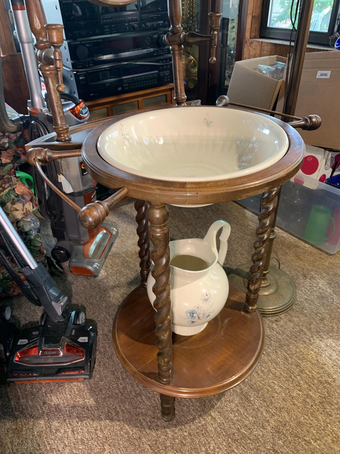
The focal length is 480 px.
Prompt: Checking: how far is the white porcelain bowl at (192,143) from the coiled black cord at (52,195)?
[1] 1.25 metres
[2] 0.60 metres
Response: 2

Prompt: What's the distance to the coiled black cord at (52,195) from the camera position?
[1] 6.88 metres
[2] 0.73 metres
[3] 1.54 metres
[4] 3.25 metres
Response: 3

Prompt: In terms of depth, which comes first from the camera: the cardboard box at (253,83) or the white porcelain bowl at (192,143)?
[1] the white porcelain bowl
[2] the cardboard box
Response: 1

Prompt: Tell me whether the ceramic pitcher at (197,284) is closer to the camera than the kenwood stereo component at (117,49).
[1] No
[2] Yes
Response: 2

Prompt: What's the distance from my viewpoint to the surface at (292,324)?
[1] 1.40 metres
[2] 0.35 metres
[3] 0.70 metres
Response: 1

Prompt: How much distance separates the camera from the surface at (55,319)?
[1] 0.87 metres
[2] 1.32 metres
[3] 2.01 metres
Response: 2

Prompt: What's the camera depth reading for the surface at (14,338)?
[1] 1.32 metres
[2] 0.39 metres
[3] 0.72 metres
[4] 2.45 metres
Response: 1

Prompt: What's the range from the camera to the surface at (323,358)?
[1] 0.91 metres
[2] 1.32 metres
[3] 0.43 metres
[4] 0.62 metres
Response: 2

